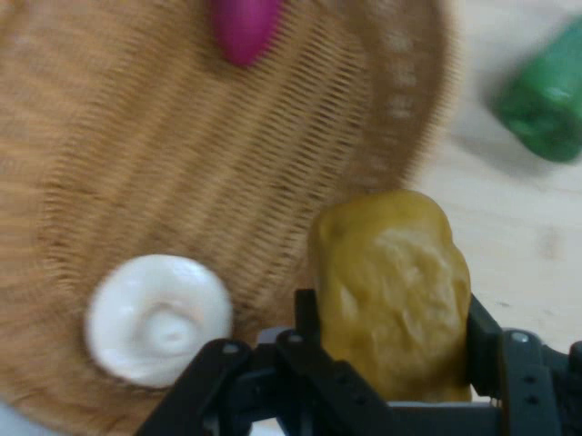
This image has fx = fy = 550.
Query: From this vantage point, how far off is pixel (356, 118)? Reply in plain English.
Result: Somewhere near 37.0 centimeters.
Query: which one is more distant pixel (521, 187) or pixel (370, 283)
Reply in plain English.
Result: Pixel (521, 187).
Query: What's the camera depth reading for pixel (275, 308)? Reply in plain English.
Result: It's 34.8 centimeters away.
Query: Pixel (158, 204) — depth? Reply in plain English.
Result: Close to 36.6 centimeters.
